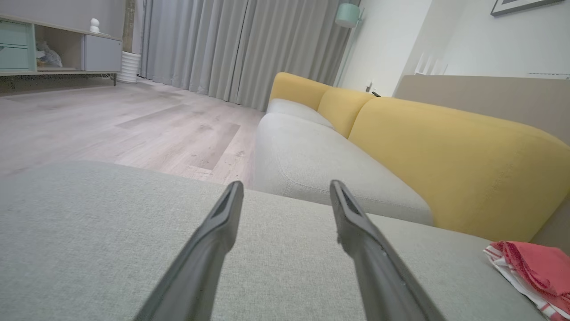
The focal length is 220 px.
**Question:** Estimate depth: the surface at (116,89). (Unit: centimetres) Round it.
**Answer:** 226

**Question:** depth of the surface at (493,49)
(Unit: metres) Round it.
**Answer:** 1.22

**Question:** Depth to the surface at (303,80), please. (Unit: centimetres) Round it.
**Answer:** 276

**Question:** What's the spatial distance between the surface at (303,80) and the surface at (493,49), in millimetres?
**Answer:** 1892

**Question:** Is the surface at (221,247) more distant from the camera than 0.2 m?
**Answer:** nope

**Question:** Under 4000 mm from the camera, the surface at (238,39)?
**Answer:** yep

